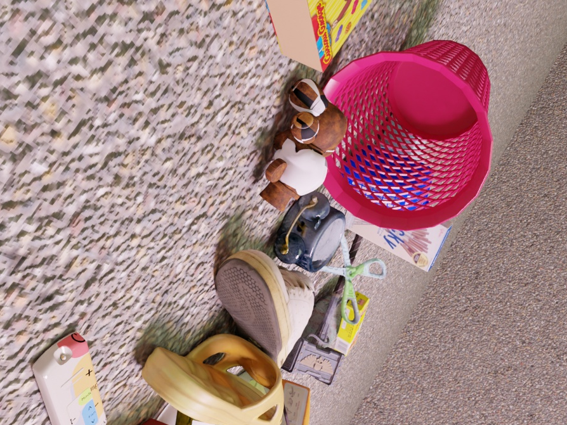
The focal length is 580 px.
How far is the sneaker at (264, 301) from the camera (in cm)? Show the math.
Opposite edges: (226, 259), (302, 333)
Real span parallel to the image plane: about 11.7 cm
Span in pixels = sqrt((302 - 226)^2 + (333 - 259)^2) = 106 px
Depth = focal length * real span / span in pixels = 580 * 11.7 / 106 = 64.0 cm
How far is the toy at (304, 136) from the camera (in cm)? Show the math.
Opposite edges: (316, 82), (276, 208)
Real span parallel to the image plane: about 12.3 cm
Span in pixels = sqrt((316 - 276)^2 + (208 - 82)^2) = 132 px
Depth = focal length * real span / span in pixels = 580 * 12.3 / 132 = 54.0 cm
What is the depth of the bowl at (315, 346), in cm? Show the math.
Opposite edges: (335, 296), (302, 371)
Real span parallel to the image plane: about 14.4 cm
Span in pixels = sqrt((335 - 302)^2 + (371 - 296)^2) = 82 px
Depth = focal length * real span / span in pixels = 580 * 14.4 / 82 = 101.9 cm
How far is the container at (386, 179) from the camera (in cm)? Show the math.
Opposite edges: (340, 168), (430, 188)
Real span parallel to the image plane: about 12.2 cm
Span in pixels = sqrt((430 - 340)^2 + (188 - 168)^2) = 92 px
Depth = focal length * real span / span in pixels = 580 * 12.2 / 92 = 76.9 cm
